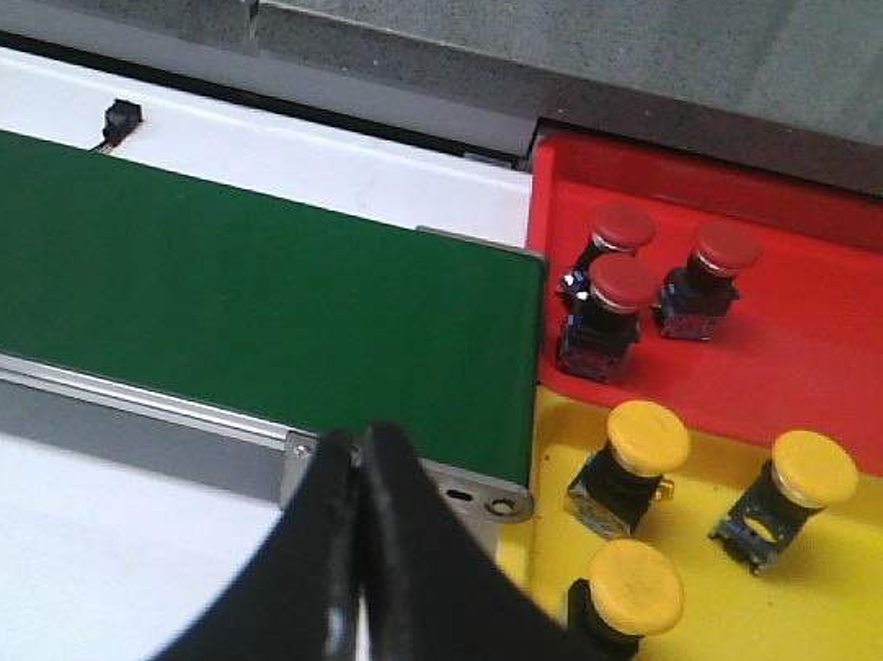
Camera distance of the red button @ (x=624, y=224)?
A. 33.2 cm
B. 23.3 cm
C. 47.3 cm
C
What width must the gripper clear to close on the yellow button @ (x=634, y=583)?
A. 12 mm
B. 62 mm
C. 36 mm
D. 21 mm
C
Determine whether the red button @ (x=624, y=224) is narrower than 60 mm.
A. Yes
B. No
A
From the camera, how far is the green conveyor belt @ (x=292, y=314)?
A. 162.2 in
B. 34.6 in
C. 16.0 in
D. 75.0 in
C
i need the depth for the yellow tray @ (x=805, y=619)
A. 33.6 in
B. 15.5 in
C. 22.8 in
B
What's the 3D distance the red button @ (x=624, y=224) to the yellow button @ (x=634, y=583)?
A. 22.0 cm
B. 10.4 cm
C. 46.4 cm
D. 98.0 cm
A
